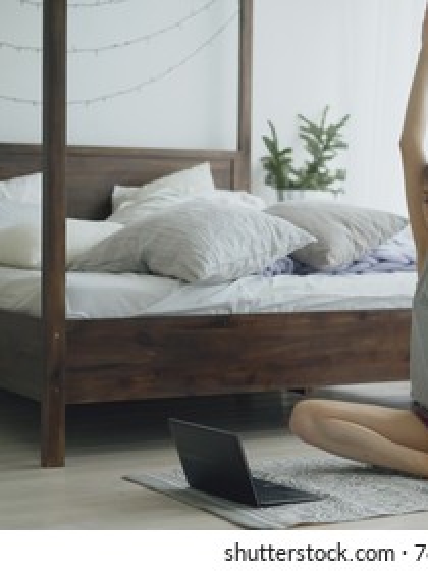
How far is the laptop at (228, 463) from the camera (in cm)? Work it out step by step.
Opposite edges: (176, 452), (322, 496)
True span ≈ 35.0 cm
Span in the image = √((322 - 176)² + (496 - 452)²) = 152 px
Focal length ≈ 1340 px
Depth = focal length · true span / span in the image = 1340 · 35.0 / 152 = 308.6 cm
